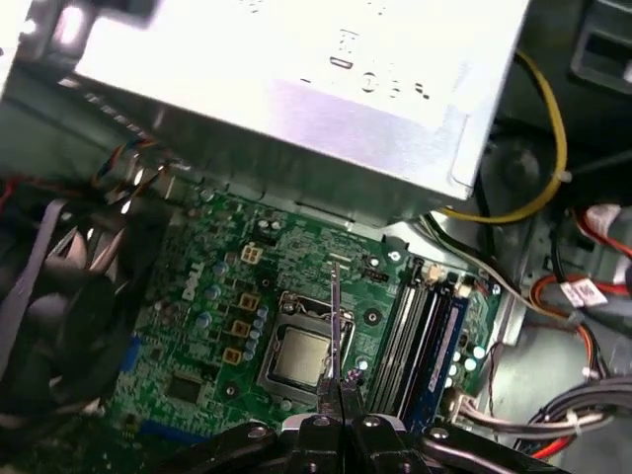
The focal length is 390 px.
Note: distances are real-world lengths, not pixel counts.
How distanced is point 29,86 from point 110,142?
56mm

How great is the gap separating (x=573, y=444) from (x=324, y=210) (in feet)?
0.82

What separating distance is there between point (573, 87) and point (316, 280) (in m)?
0.18

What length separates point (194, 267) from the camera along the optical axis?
0.26 metres

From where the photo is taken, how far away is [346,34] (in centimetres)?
12.4

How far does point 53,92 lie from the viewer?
0.14 meters

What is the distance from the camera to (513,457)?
0.09 meters

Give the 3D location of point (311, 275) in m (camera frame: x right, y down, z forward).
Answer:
(-0.002, 0.022, 0.264)

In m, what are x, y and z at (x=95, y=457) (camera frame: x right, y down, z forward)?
(-0.119, 0.116, 0.209)

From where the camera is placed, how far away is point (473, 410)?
9.19 inches

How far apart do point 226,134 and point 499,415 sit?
0.27m

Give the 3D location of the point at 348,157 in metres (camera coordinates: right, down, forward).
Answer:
(0.010, -0.027, 0.123)

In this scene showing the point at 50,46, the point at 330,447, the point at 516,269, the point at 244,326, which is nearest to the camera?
the point at 330,447

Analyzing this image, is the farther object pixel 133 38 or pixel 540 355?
pixel 540 355

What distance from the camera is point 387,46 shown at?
0.406 ft

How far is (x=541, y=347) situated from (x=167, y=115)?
0.29m

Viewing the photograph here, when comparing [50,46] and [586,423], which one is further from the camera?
[586,423]

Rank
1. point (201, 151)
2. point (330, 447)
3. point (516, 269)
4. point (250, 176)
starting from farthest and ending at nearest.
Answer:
1. point (516, 269)
2. point (250, 176)
3. point (201, 151)
4. point (330, 447)

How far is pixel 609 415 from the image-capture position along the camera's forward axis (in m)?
0.21

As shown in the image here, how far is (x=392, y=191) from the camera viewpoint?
14.4cm

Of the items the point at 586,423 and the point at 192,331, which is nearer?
the point at 586,423

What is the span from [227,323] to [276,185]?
0.10 meters

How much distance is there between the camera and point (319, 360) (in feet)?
0.84
